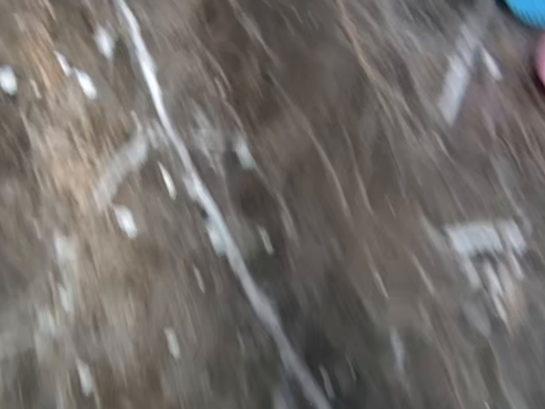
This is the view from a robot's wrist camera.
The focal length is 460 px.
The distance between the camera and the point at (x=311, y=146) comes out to 21.1 centimetres.
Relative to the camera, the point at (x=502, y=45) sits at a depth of 27.4 centimetres.
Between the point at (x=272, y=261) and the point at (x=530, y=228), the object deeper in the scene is the point at (x=530, y=228).
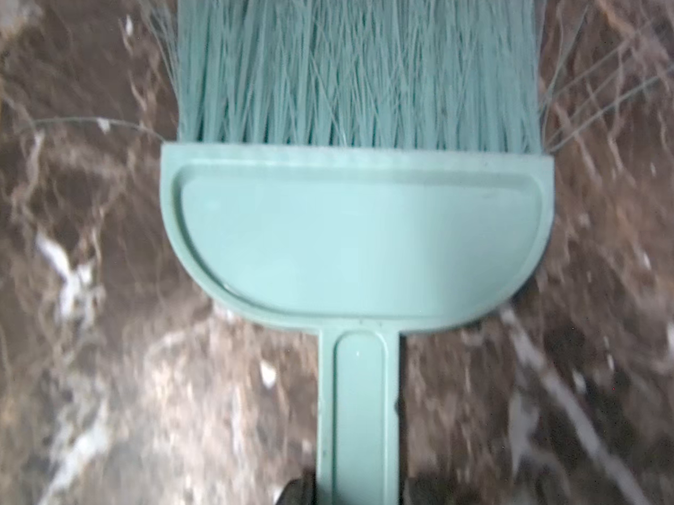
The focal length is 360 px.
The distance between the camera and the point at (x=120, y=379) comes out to 10.4 centimetres.
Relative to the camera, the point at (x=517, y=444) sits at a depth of 9.7 centimetres.
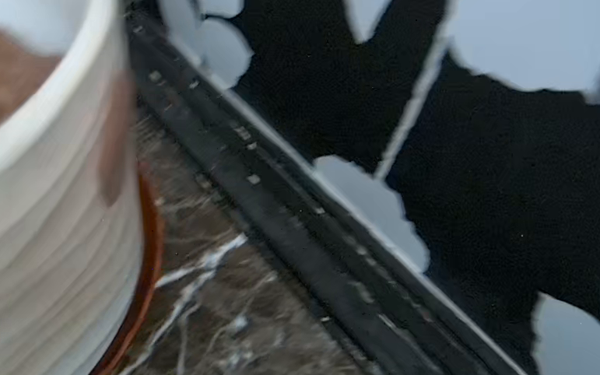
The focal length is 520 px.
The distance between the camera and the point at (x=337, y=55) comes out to 35.5 centimetres.
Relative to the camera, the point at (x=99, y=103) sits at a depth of 14.6 centimetres.
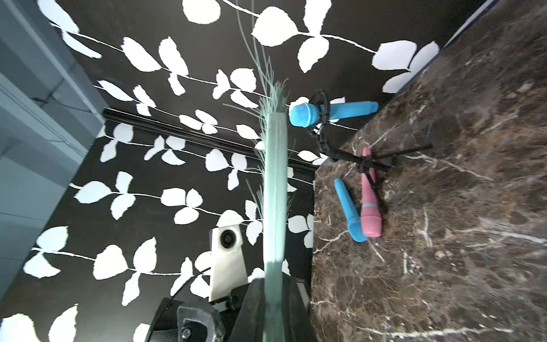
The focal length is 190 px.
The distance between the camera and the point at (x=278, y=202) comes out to 8.9 centimetres.
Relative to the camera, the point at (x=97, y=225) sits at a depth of 65.0 centimetres.
